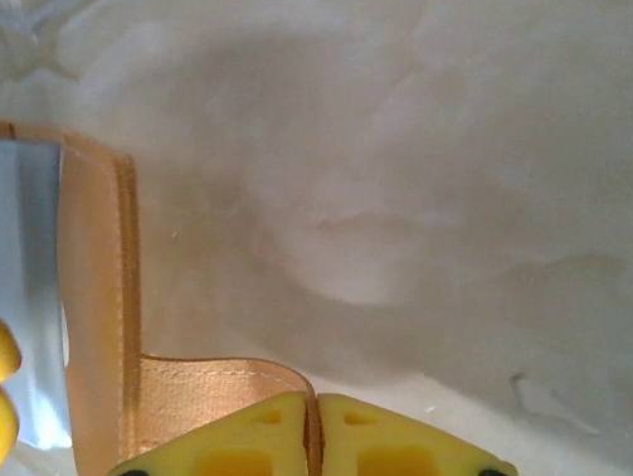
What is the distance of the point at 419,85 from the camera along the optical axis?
3.64 inches

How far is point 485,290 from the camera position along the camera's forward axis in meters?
0.096

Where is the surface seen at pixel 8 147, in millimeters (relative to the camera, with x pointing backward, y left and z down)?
(-132, 84, -25)

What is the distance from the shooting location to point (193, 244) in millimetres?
126

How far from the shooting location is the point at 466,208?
9.4 cm

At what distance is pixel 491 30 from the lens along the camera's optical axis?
85 millimetres

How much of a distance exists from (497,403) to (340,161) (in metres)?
0.058

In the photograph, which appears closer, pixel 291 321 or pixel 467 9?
pixel 467 9

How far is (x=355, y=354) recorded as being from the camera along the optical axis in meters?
0.112

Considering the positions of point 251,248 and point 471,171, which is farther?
point 251,248

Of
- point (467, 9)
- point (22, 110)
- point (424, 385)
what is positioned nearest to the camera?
point (467, 9)

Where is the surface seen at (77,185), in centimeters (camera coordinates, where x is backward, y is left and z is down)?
(-13.3, 6.6, -1.4)

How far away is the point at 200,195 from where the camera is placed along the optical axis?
0.122 metres

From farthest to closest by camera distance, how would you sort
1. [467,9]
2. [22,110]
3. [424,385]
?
[22,110]
[424,385]
[467,9]

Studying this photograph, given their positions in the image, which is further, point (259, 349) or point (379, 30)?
point (259, 349)

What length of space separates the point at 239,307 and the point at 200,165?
1.44 inches

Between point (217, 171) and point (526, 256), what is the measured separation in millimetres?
70

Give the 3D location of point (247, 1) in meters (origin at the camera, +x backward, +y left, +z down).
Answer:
(-0.104, 0.015, -0.050)

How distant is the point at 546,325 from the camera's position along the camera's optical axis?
0.092 metres

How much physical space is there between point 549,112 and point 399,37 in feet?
0.098

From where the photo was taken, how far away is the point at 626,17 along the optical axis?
0.076m

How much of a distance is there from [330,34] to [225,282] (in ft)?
0.208

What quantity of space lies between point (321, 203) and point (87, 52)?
0.078 meters
